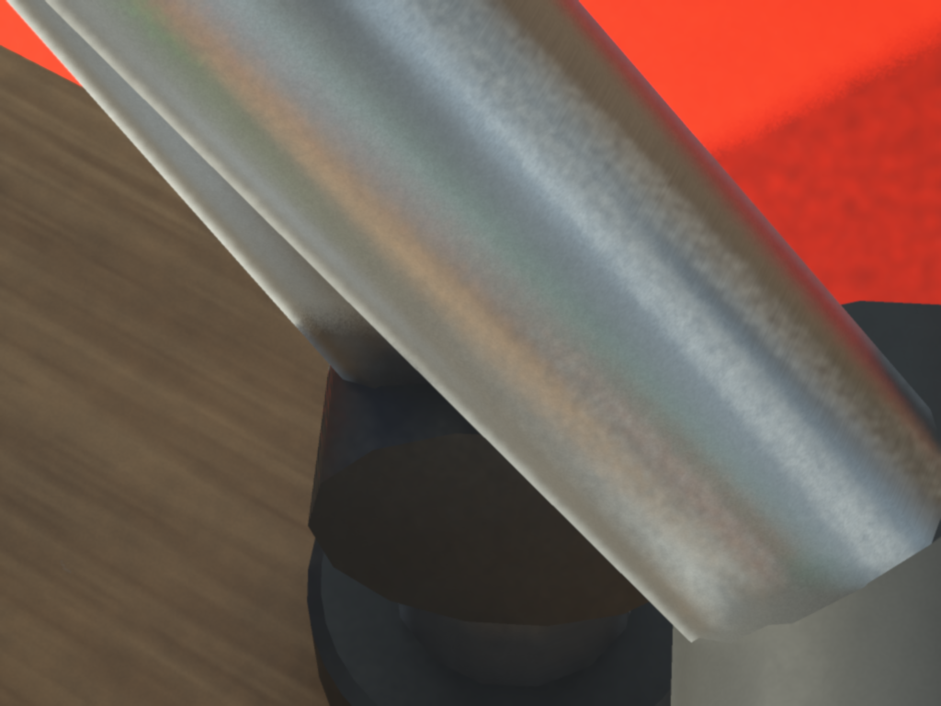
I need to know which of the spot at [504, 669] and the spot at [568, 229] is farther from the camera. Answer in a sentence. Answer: The spot at [504, 669] is more distant.
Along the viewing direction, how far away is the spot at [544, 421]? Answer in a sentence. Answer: The camera is 38.4 centimeters from the spot at [544, 421].
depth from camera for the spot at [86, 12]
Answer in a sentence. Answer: The depth is 34.7 centimeters.
